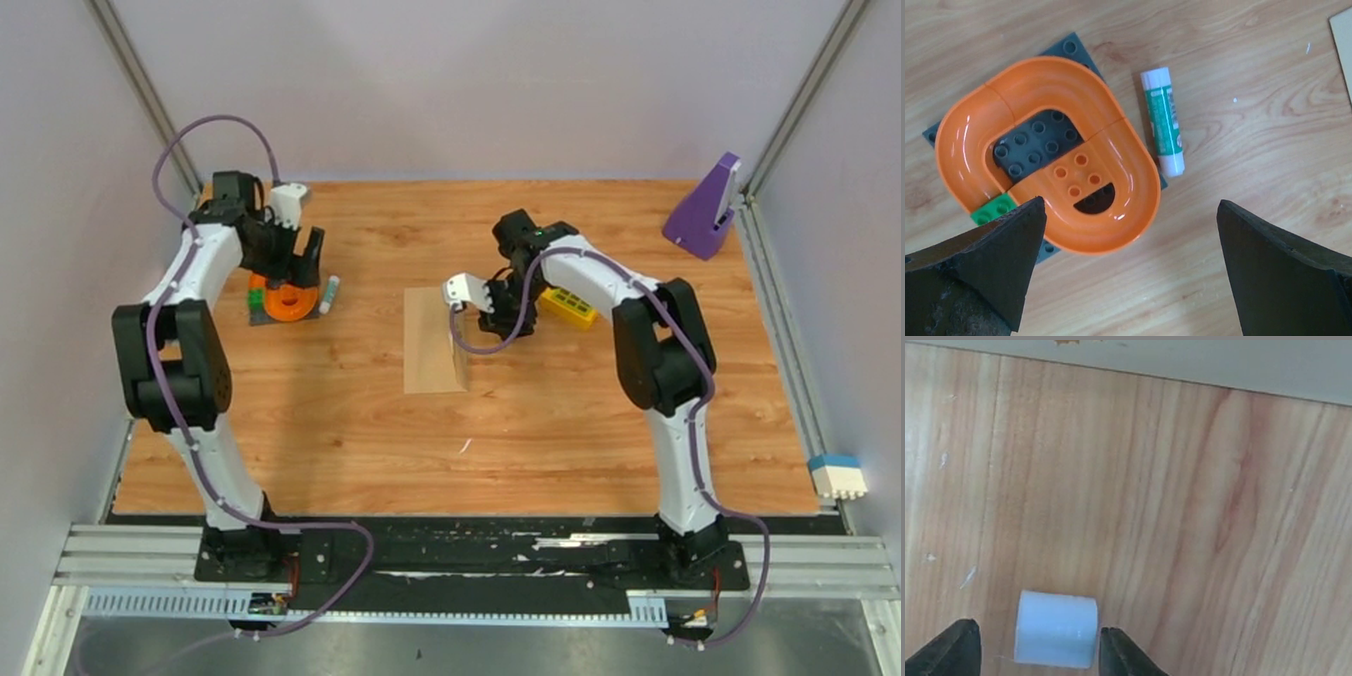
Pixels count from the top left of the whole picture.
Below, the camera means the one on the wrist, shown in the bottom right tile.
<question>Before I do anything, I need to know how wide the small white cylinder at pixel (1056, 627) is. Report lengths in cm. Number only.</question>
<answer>2.1</answer>
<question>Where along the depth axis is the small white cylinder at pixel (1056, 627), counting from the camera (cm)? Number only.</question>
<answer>14.4</answer>
